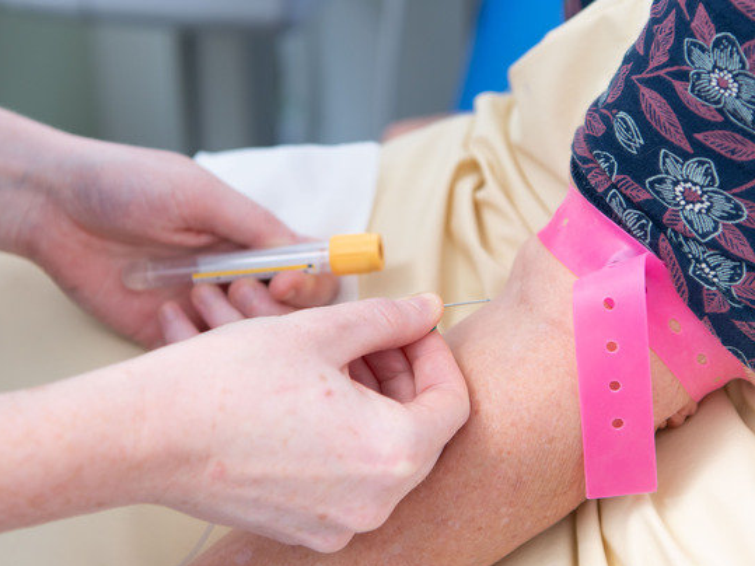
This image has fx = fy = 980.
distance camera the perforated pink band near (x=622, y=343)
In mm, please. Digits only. 343
